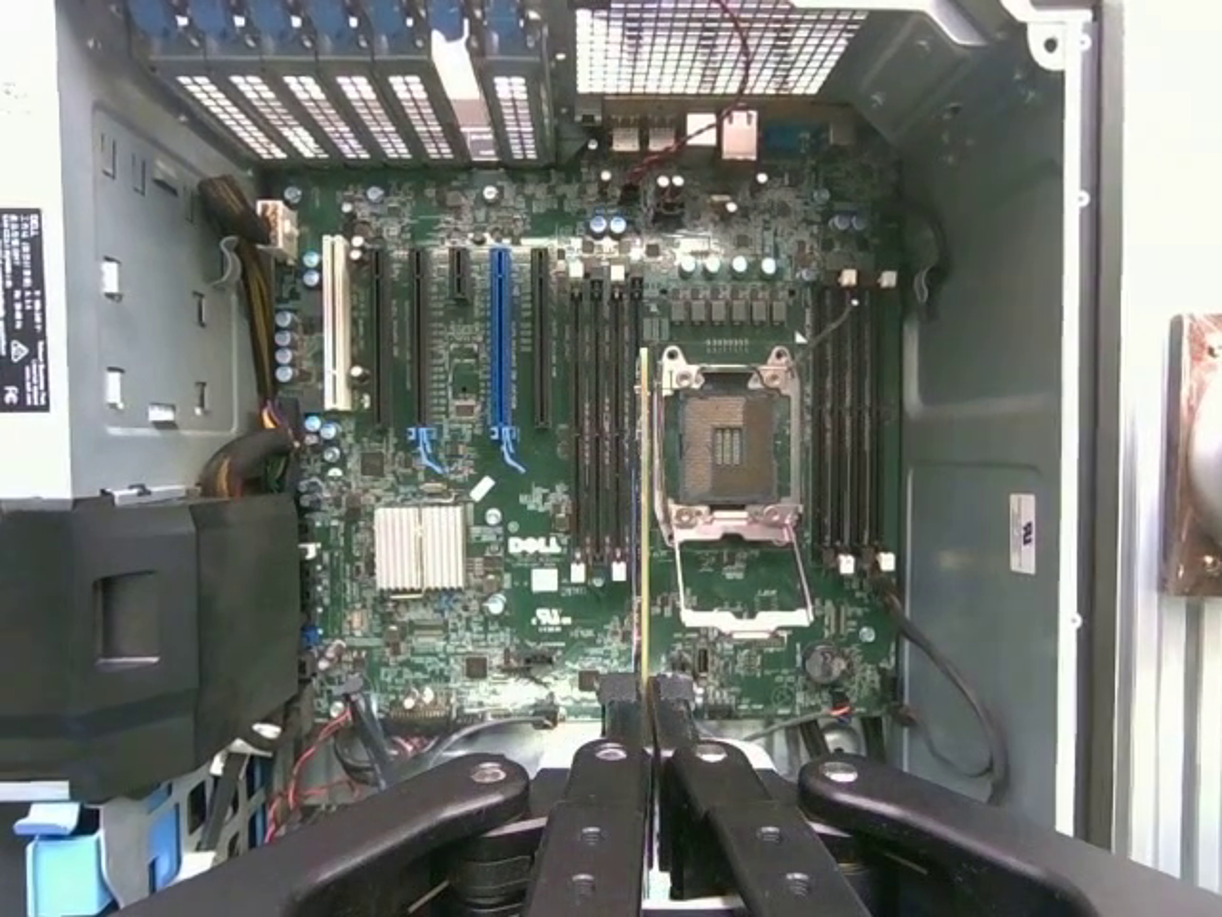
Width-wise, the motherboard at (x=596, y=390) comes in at three hundred five millimetres.
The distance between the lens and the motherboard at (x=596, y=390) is three hundred eighty-six millimetres.
